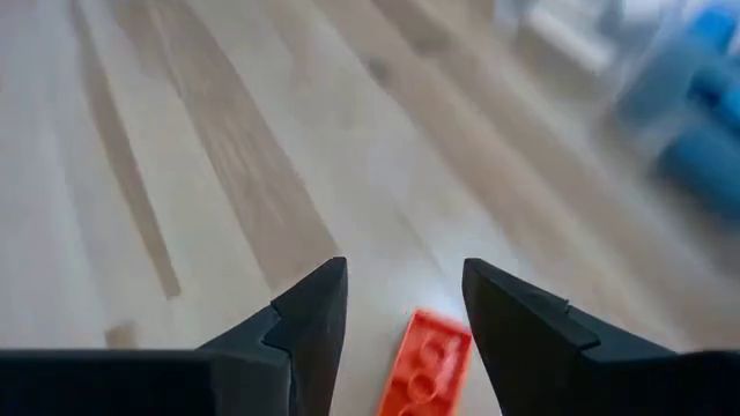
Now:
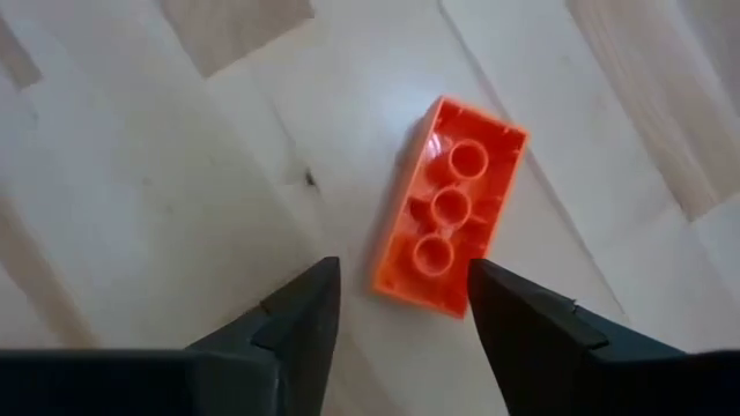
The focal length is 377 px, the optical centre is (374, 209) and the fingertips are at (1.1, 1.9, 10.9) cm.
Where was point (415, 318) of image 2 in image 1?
out of view
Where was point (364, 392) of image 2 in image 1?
out of view
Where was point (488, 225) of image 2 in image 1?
[449, 401]
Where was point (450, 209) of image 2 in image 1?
[423, 387]
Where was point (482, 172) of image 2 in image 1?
[443, 362]
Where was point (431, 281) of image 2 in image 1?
out of view
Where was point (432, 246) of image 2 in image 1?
[410, 414]
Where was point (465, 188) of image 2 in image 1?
[432, 374]
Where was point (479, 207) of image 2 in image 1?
[442, 387]
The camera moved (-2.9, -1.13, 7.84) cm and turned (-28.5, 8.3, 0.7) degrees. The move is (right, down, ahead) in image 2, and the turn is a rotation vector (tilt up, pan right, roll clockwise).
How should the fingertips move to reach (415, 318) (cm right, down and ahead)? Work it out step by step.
In image 1: out of view, so can't triangulate
Depth by eye ~ 14.2 cm
Right of the camera = (x - centre x) * depth / focal length = (415 - 374) * 14.2 / 377 = 1.5 cm
Down from the camera = (y - centre y) * depth / focal length = (318 - 209) * 14.2 / 377 = 4.1 cm
From the fingertips = (right, down, depth) - fingertips = (1.5, 4.1, 14.2) - (1.1, 1.9, 10.9) = (0.4, 2.2, 3.3) cm
Between the fingers? no
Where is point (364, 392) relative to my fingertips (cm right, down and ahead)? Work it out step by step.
In image 1: out of view, so can't triangulate
Depth by eye ~ 13.9 cm
Right of the camera = (x - centre x) * depth / focal length = (364 - 374) * 13.9 / 377 = -0.4 cm
Down from the camera = (y - centre y) * depth / focal length = (392 - 209) * 13.9 / 377 = 6.7 cm
From the fingertips = (right, down, depth) - fingertips = (-0.4, 6.7, 13.9) - (1.1, 1.9, 10.9) = (-1.5, 4.8, 3.0) cm
Between the fingers? no
